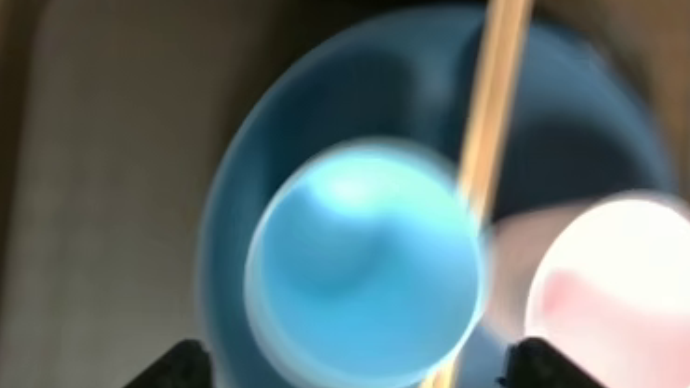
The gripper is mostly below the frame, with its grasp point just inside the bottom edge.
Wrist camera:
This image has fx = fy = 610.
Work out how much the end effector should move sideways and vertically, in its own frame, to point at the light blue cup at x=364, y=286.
right 4 millimetres, down 72 millimetres
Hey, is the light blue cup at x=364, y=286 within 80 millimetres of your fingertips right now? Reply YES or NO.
NO
